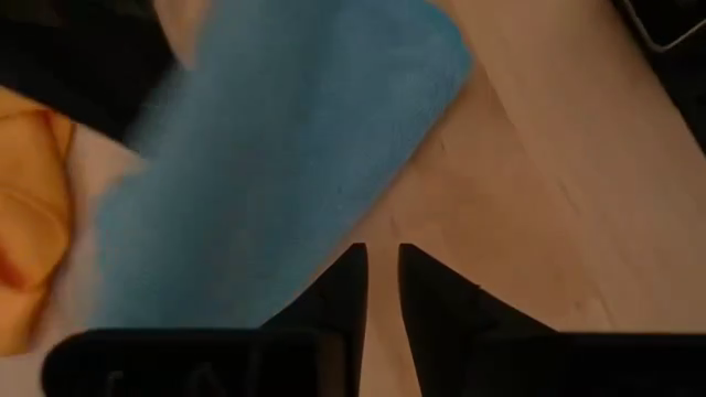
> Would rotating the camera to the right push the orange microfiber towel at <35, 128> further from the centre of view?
Yes.
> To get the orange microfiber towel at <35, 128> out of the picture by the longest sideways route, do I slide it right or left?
Right.
